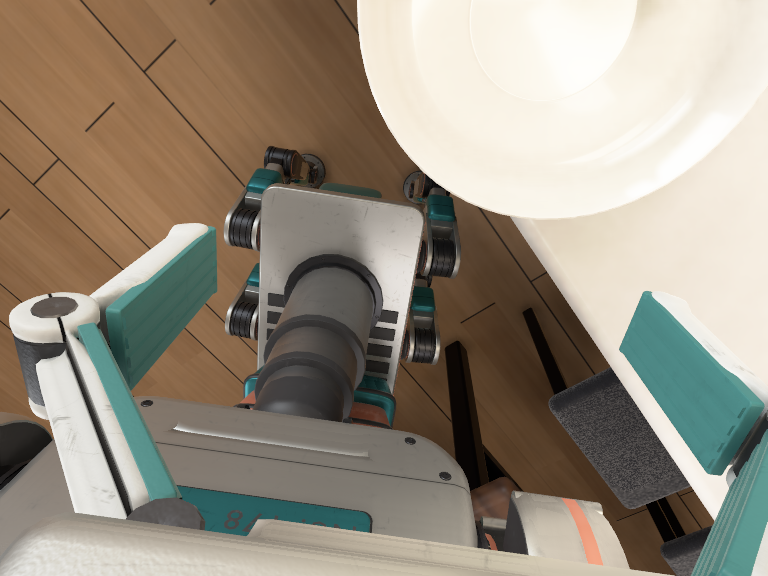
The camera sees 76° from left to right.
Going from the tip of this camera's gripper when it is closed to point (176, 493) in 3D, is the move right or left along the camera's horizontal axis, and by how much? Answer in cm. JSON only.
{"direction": "left", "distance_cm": 4.5}

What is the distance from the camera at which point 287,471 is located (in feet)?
1.500

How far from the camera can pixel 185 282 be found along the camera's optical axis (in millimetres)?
146

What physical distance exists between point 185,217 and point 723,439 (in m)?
1.577

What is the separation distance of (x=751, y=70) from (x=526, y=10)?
18.1 cm

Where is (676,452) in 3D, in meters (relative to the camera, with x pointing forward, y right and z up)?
(0.646, 0.382, -0.215)

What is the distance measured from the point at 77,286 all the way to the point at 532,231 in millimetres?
1634

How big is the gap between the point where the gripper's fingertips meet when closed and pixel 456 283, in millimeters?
1412

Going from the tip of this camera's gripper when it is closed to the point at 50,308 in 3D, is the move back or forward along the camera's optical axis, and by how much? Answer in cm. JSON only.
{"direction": "back", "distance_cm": 6.3}

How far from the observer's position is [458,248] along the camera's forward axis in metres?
1.000

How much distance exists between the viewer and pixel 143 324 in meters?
0.124

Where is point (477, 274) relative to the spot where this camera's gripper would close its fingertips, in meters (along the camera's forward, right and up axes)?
(1.377, 0.279, 0.043)

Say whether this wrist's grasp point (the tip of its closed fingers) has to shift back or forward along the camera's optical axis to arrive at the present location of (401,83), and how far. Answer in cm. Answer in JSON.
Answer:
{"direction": "forward", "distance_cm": 25.1}

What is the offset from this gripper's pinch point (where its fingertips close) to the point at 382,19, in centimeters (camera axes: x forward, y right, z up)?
(22.2, -1.5, 21.4)

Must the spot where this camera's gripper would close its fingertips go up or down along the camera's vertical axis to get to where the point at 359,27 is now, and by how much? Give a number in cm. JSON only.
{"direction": "up", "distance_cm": 19.7}

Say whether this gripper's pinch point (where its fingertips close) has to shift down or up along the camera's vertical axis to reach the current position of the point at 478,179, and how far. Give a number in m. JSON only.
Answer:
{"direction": "up", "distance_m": 0.098}

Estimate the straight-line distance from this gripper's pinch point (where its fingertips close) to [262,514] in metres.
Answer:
0.319

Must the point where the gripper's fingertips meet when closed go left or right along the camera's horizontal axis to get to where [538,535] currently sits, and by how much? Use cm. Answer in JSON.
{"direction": "right", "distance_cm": 10.8}

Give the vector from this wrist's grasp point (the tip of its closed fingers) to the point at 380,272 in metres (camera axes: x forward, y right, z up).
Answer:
(0.778, -0.021, 0.030)

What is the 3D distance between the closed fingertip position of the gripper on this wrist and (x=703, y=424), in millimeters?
89
